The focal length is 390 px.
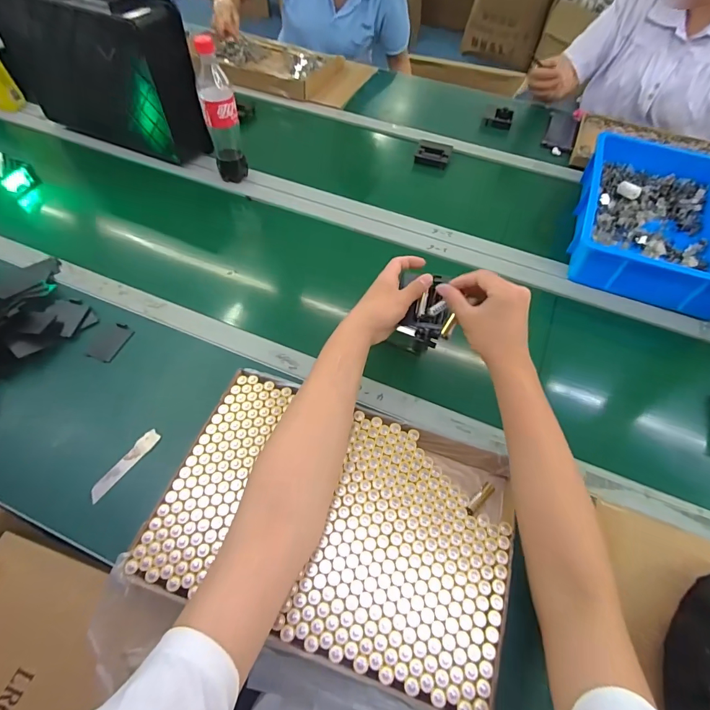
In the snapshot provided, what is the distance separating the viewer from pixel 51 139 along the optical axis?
101.2 centimetres

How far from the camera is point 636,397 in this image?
2.921 ft

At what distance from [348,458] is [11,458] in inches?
17.71

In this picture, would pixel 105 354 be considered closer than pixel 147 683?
No

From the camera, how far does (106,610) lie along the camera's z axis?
1.279ft

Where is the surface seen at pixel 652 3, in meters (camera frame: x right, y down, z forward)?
(0.772, -0.910, 0.990)

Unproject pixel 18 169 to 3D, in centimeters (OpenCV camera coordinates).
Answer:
(-70.5, -39.1, 83.9)

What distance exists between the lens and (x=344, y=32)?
1272 millimetres

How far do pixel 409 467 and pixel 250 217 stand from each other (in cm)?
72.7

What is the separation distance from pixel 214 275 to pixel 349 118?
1.947 feet

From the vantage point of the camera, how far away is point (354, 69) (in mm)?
1173

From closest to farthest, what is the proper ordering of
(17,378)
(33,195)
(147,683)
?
(147,683)
(17,378)
(33,195)

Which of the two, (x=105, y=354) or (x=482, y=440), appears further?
(x=105, y=354)

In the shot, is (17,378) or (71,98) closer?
(17,378)

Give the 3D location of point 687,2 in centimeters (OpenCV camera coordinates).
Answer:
(80.9, -85.6, 92.7)

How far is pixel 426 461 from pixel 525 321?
20.1 centimetres

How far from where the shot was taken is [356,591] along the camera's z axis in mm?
394

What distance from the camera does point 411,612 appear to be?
1.261 feet

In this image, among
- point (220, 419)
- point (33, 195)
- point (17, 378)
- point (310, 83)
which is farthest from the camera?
point (310, 83)

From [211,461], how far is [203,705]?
0.242 metres

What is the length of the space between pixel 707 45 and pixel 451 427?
1214mm

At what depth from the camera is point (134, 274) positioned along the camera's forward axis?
1.057 meters

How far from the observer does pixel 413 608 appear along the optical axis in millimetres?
386
